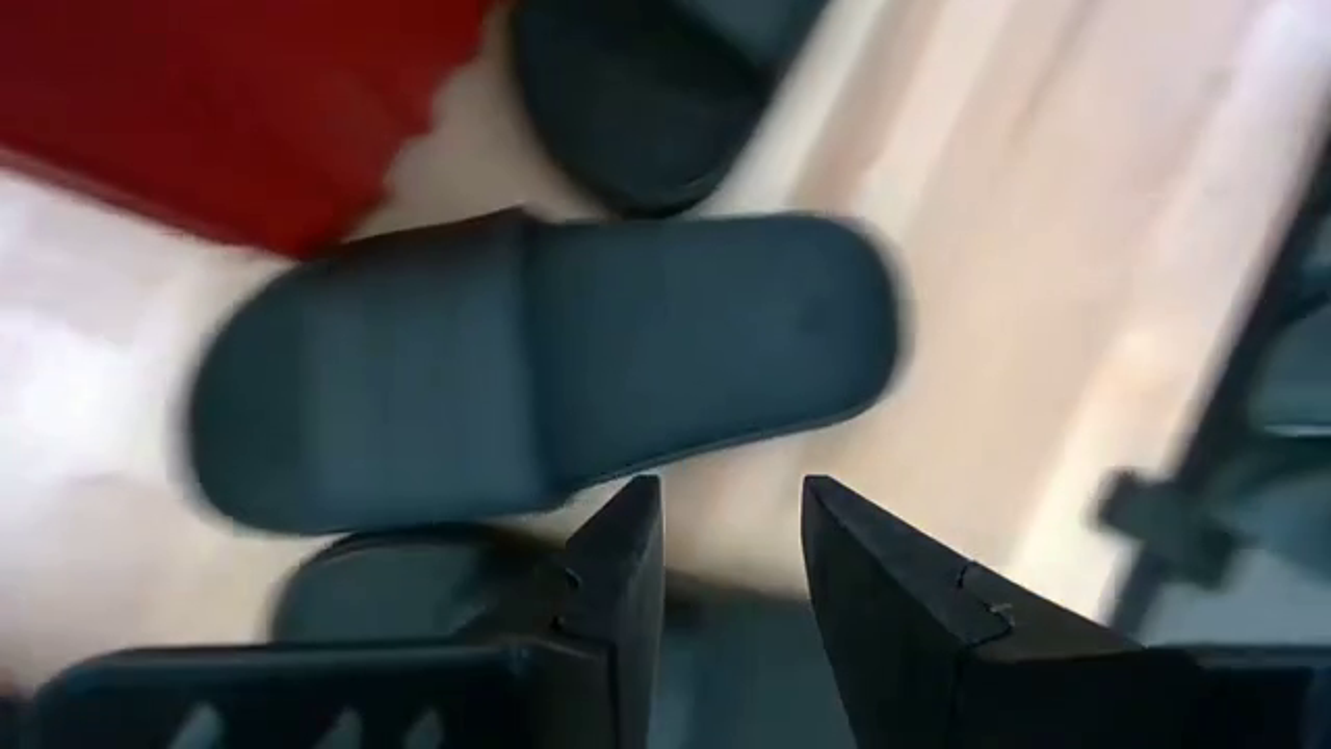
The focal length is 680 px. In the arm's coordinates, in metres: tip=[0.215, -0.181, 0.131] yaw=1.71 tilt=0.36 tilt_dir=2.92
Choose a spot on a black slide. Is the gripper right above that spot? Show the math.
Black slide: at (506, 356)
Going straight down, the gripper lands at: (657, 434)
Offset right in the image ≈ -0.046 m
Offset up in the image ≈ 0.026 m
Image right, in the arm's axes = (cos(yaw), sin(yaw)) = (cos(1.71), sin(1.71)) = (-0.139, 0.990)
Image up, in the arm's axes = (-sin(yaw), cos(yaw)) = (-0.990, -0.139)
Move = offset right × image right + offset up × image up = -0.046 × (-0.139, 0.990) + 0.026 × (-0.990, -0.139) = (-0.019, -0.049) m
Goal = tip + move = (0.215, -0.181) + (-0.019, -0.049) = (0.196, -0.230) m
Length of the move = √((-0.019)² + (-0.049)²) = 0.053 m
Lined up (within 0.02 m)? 0.053 ≥ 0.02, so no
